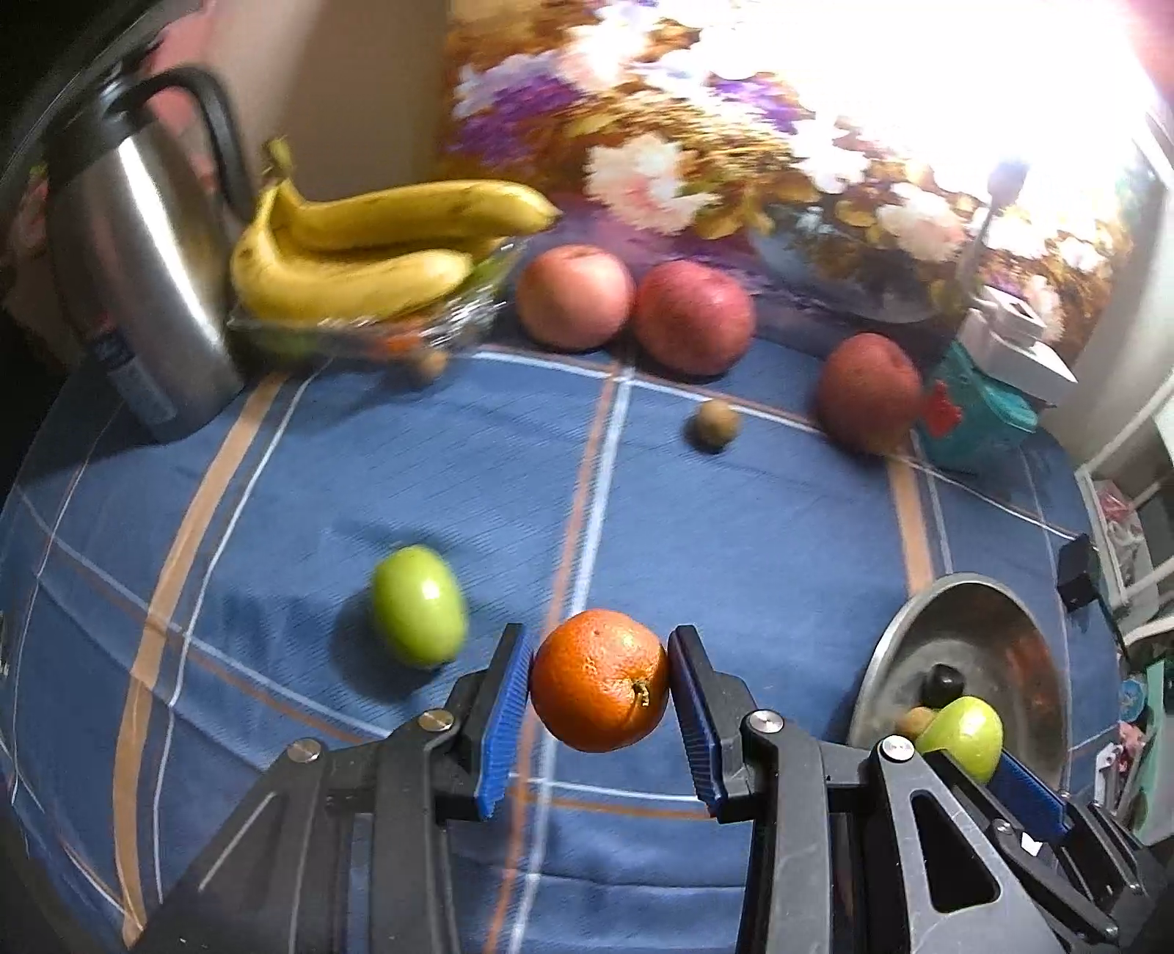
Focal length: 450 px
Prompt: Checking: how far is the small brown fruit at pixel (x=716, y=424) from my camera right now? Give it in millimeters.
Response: Approximately 236 millimeters

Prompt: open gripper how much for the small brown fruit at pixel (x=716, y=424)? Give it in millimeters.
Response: Approximately 27 millimeters

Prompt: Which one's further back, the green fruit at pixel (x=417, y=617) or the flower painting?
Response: The flower painting

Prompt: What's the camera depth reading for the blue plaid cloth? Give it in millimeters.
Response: Approximately 229 millimeters

